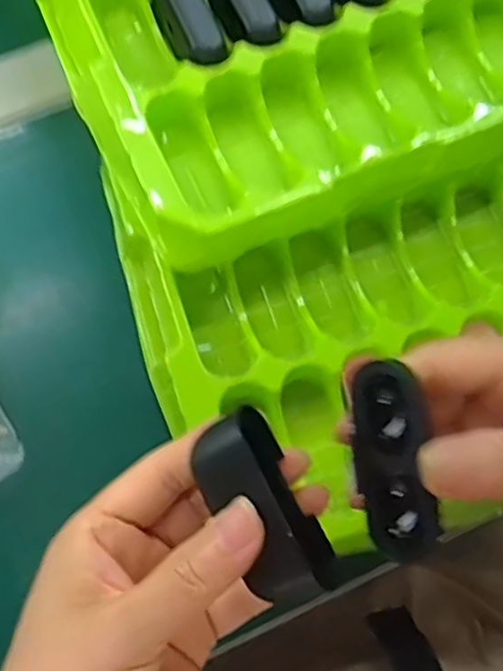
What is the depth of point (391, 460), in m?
0.212
